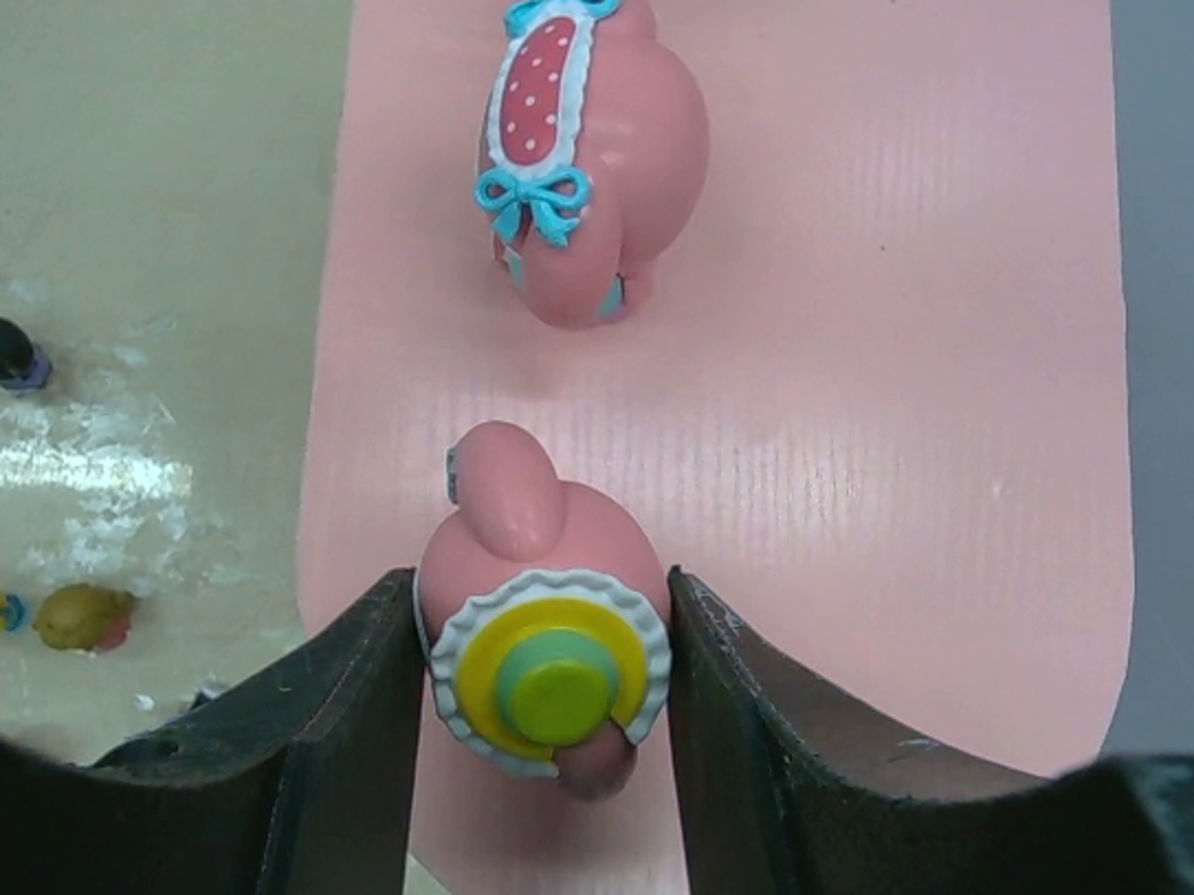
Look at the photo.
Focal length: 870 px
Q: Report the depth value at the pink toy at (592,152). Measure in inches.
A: 5.1 inches
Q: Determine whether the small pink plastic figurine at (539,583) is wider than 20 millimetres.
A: yes
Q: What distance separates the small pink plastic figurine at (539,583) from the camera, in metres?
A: 0.118 metres
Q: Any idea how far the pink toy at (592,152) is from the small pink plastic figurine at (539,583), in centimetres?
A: 6.4 centimetres
